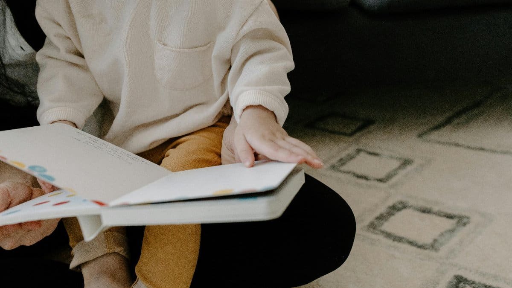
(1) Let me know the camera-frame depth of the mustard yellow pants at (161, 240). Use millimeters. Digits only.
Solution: 808
